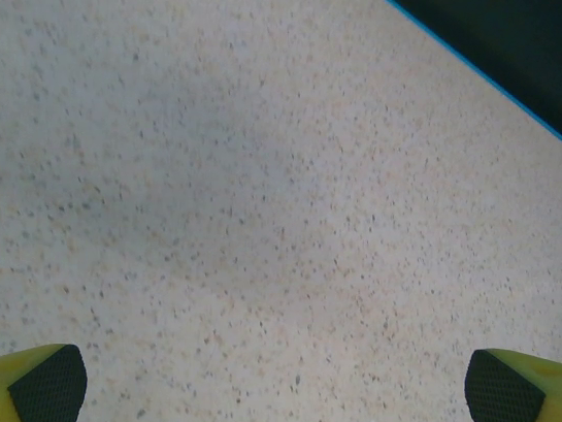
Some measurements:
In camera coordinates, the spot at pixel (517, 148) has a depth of 487 millimeters.
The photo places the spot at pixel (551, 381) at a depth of 73 millimeters.
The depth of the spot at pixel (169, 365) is 213 millimeters.
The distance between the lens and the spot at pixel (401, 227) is 340 millimeters.
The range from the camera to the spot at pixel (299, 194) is 297 millimeters.
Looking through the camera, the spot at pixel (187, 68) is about 283 millimeters away.
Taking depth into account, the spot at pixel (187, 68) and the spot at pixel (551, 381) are 273 millimeters apart.
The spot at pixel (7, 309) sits 185 millimeters from the camera.
